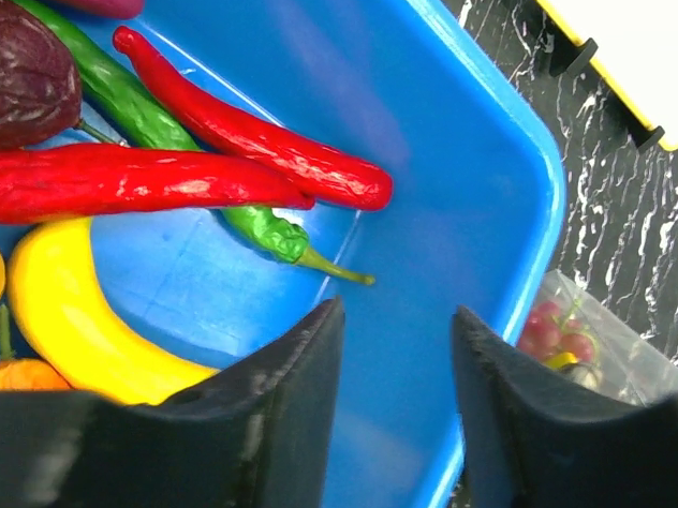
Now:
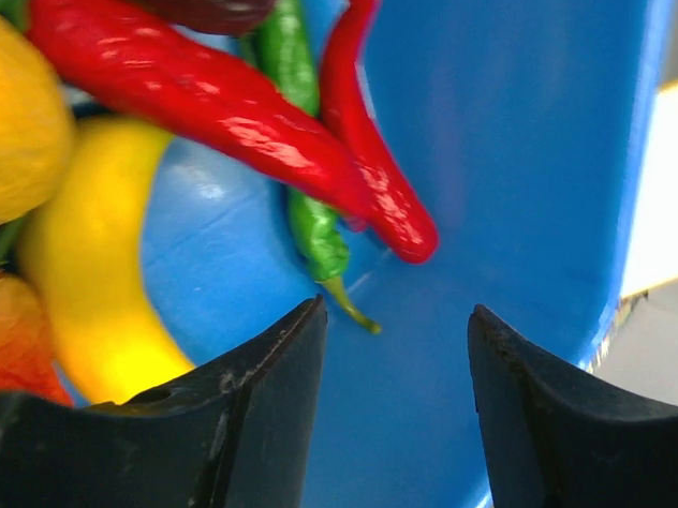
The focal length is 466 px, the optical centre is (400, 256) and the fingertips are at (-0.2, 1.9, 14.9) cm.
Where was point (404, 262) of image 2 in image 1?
[371, 211]
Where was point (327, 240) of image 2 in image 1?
[270, 230]
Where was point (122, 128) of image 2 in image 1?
[42, 233]
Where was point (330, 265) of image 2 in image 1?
[287, 247]
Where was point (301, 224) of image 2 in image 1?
[243, 227]
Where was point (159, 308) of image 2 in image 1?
[173, 338]
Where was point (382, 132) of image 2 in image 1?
[272, 115]
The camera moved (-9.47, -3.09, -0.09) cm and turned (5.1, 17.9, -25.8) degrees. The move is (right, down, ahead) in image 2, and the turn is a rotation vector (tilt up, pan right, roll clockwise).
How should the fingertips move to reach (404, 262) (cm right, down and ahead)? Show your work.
Same point in image 1: (371, 211)
Lens distortion: small
With the camera's turn undone = (371, 211) rotated by (-5.1, -17.9, 25.8) degrees = (238, 208)
Shift in x = 238 - 404 = -166 px
Pixels from centre = 238 - 400 = -162 px
Depth = (focal length × move right - pixels from centre × move ahead) / shift = (466 × (-9.47) - (-162) × (-0.09)) / (-166) = (-4413.02 - 14.58) / (-166) = -4427.6 / (-166) = 26.7 cm
Right of the camera = (x - centre x) × depth / focal length = (404 - 400) × 26.7 / 466 = 0.2 cm
Down from the camera = (y - centre y) × depth / focal length = (262 - 256) × 26.7 / 466 = 0.3 cm
Offset = (right, down, depth) - fingertips = (0.2, 0.3, 26.7) - (-0.2, 1.9, 14.9) = (0.4, -1.6, 11.8) cm
Is that point where the fingertips would close? no
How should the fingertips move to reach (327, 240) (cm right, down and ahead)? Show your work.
Same point in image 1: (270, 230)
Lens distortion: small
With the camera's turn undone = (270, 230) rotated by (-5.1, -17.9, 25.8) degrees = (119, 173)
Shift in x = 119 - 327 = -208 px
Pixels from centre = 119 - 400 = -281 px
Depth = (focal length × move right - pixels from centre × move ahead) / shift = (466 × (-9.47) - (-281) × (-0.09)) / (-208) = (-4413.02 - 25.29) / (-208) = -4438.31 / (-208) = 21.3 cm
Right of the camera = (x - centre x) × depth / focal length = (327 - 400) × 21.3 / 466 = -3.3 cm
Down from the camera = (y - centre y) × depth / focal length = (240 - 256) × 21.3 / 466 = -0.7 cm
Offset = (right, down, depth) - fingertips = (-3.3, -0.7, 21.3) - (-0.2, 1.9, 14.9) = (-3.1, -2.6, 6.4) cm
Is that point where the fingertips would close? no
